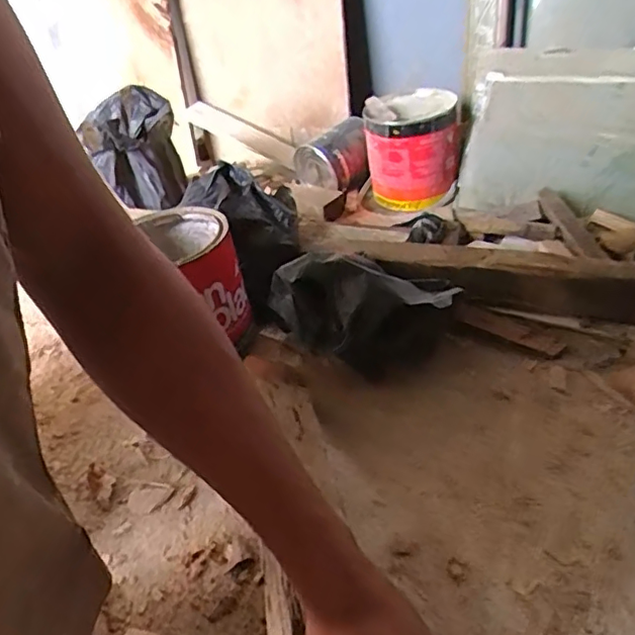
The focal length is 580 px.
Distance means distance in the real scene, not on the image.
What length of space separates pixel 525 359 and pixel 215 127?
33.08 inches

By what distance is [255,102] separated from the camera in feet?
4.178

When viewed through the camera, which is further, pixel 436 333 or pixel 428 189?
pixel 428 189

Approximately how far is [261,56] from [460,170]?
0.507 meters

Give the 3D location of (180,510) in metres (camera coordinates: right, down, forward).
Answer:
(-0.130, 0.183, 0.549)

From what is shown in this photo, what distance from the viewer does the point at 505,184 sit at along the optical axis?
3.147 ft

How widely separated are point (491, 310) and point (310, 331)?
0.800 feet

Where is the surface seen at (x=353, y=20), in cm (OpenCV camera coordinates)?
(6.5, -54.0, 105.4)

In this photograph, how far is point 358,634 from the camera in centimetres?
33.3

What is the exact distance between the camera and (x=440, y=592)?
0.461m

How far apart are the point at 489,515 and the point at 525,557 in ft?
0.153

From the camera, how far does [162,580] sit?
0.494 metres

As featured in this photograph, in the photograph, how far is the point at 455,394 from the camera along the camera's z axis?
629 mm

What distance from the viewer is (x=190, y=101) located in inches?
49.25

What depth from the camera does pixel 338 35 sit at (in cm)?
109.0

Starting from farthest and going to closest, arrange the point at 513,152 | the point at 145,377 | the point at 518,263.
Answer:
the point at 513,152 > the point at 518,263 > the point at 145,377

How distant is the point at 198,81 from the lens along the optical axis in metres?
1.236

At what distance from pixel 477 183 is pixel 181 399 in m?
0.774

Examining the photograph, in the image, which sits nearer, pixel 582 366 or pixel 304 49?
pixel 582 366

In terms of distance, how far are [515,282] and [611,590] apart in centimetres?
35.5

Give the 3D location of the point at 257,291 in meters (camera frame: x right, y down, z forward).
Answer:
(-0.077, -0.033, 0.743)

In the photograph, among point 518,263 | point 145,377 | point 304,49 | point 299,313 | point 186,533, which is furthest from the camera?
point 304,49

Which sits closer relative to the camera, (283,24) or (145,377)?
(145,377)
